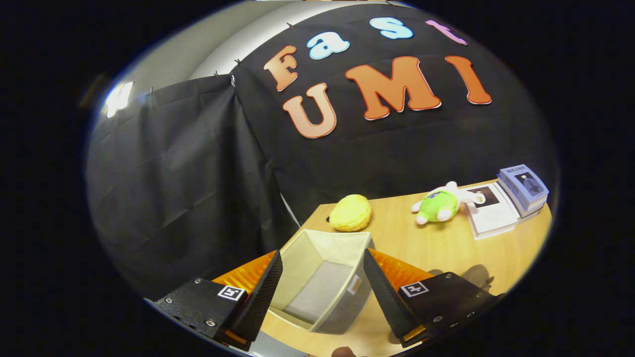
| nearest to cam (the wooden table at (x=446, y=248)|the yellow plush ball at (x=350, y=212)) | the wooden table |
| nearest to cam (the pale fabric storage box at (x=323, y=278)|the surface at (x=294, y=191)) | the pale fabric storage box at (x=323, y=278) |
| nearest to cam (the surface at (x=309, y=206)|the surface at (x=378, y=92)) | the surface at (x=378, y=92) |
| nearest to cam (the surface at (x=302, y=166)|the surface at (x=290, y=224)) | the surface at (x=302, y=166) |
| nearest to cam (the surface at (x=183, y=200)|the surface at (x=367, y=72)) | the surface at (x=367, y=72) |
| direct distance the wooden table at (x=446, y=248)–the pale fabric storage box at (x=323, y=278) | 36.8 cm |
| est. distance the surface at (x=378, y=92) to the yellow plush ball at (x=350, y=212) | 57.9 cm |
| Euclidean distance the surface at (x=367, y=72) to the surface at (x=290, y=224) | 115.3 cm |
